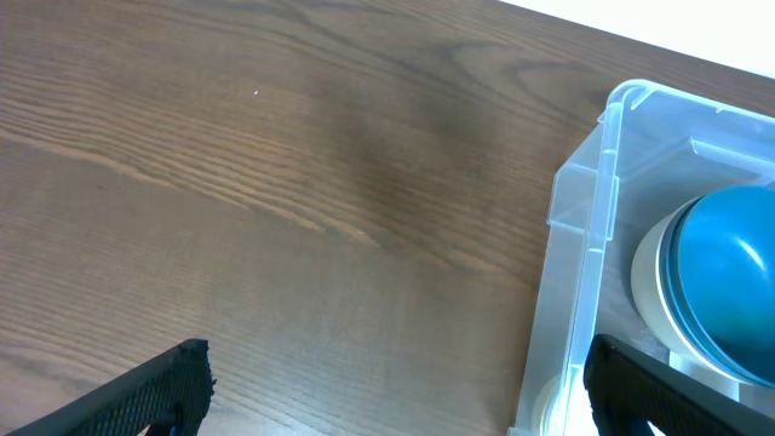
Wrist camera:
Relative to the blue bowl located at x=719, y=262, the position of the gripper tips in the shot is lower.
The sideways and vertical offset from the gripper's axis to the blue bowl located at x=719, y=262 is 12.7 in to the right and 5.3 in down.
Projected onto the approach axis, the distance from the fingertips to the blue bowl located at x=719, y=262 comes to 10.0 in.
